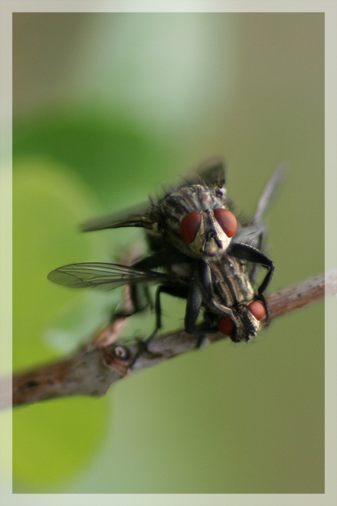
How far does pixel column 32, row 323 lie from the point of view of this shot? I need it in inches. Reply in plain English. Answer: The distance between the lens and pixel column 32, row 323 is 1.6 inches.
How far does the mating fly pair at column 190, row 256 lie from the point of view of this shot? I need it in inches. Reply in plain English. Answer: The distance between the lens and the mating fly pair at column 190, row 256 is 1.6 inches.
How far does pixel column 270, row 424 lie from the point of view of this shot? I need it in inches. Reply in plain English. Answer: The distance between the lens and pixel column 270, row 424 is 2.3 inches.
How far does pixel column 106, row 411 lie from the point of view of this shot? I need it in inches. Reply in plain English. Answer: The distance between the lens and pixel column 106, row 411 is 1.7 inches.
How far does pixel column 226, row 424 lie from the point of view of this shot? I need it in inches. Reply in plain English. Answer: The distance between the lens and pixel column 226, row 424 is 2.2 inches.
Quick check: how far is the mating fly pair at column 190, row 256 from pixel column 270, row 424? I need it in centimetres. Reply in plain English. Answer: From the mating fly pair at column 190, row 256 to pixel column 270, row 424 it is 2.3 centimetres.
